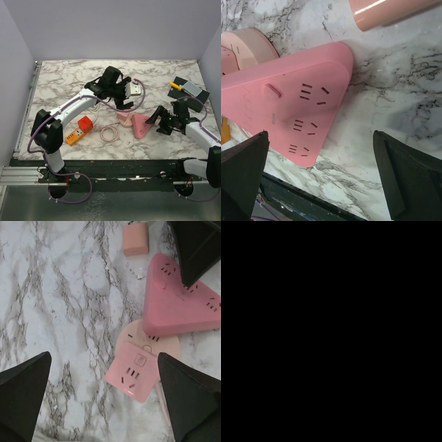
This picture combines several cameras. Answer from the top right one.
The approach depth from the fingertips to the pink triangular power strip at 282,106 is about 2.2 cm.
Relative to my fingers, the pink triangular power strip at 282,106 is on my left.
